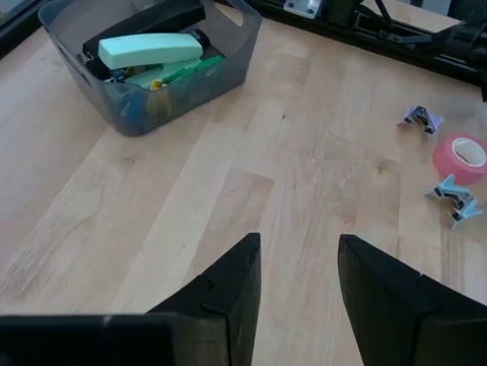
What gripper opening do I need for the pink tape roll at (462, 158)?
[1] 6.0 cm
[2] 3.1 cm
[1]
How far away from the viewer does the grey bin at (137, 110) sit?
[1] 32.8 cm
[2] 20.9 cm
[1]
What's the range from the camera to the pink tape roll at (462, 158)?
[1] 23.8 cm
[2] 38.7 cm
[2]
